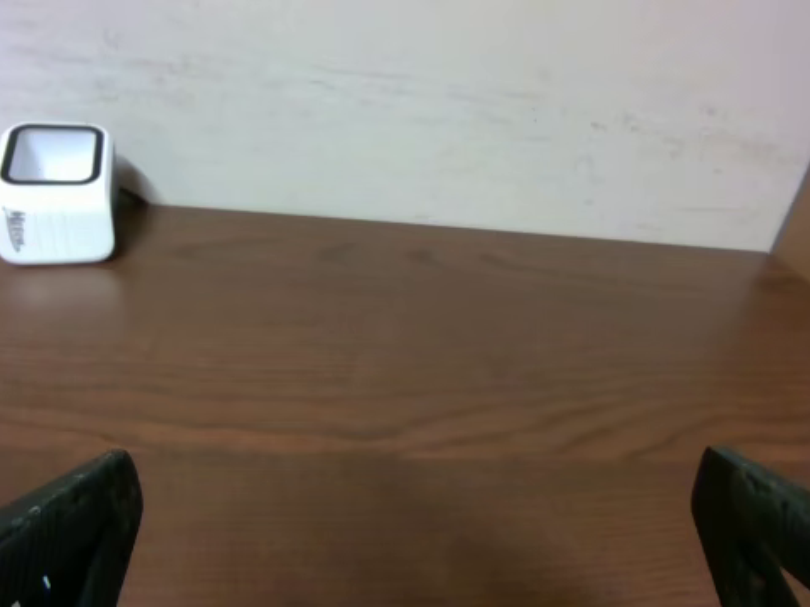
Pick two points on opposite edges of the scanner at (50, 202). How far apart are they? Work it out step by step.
Real size ≈ 12.2 cm
Endpoints: (50, 123), (50, 263)
Size in pixels = 263 - 123 = 140 px
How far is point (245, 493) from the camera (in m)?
0.288
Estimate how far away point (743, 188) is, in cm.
62.4
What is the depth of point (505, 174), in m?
0.595
